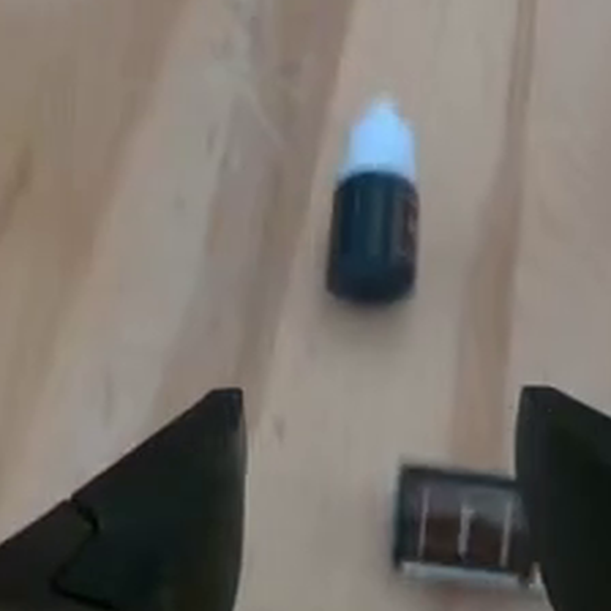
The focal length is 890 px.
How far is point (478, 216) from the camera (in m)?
0.197
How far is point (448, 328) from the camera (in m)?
0.184
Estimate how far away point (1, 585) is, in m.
0.060
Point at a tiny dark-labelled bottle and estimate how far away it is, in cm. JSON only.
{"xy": [372, 257], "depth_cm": 17.9}
